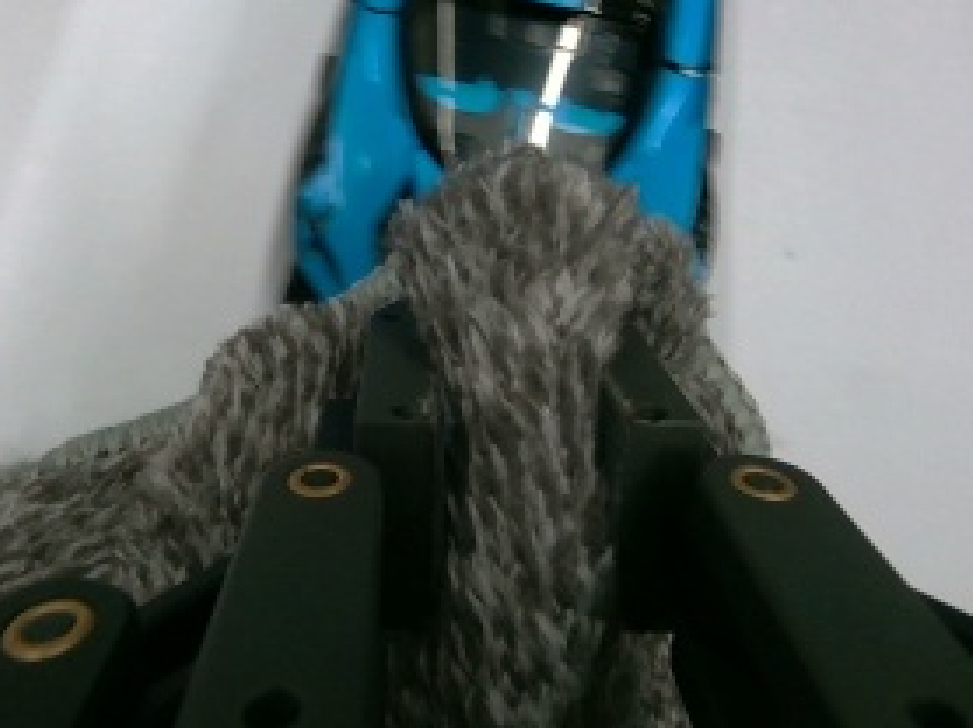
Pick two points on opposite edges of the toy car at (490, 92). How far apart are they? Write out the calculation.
Physical span ≈ 7.2 cm
Edge pixels: (327, 92), (708, 92)
Apparent span = 708 - 327 = 381 px
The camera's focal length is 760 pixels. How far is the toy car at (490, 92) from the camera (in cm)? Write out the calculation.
Depth = focal length * physical span / apparent span = 760 * 7.2 / 381 = 14.4 cm
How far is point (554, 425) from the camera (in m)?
0.078
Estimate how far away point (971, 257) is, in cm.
14.8
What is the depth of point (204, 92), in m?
0.149
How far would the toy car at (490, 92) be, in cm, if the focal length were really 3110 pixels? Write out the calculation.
Depth = focal length * physical span / apparent span = 3110 * 7.2 / 381 = 58.8 cm
